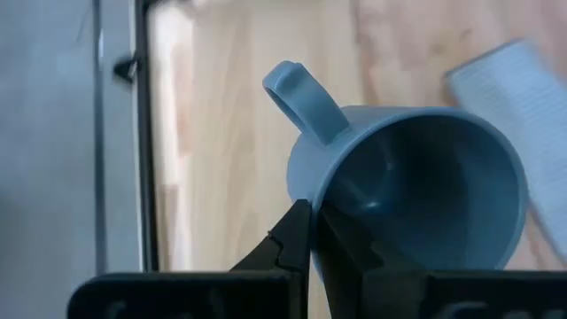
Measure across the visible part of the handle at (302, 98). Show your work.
True size: about 3.5 cm
Endpoints: (275, 68), (336, 136)
Apparent size = sqrt((336 - 275)^2 + (136 - 68)^2) = 91 px
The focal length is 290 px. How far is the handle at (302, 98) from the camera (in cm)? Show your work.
Depth = focal length * true size / apparent size = 290 * 3.5 / 91 = 11.2 cm
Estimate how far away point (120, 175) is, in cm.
167.0
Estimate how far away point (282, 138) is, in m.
0.300
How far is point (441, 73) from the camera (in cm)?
40.2
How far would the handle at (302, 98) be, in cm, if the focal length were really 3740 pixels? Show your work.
Depth = focal length * true size / apparent size = 3740 * 3.5 / 91 = 143.8 cm
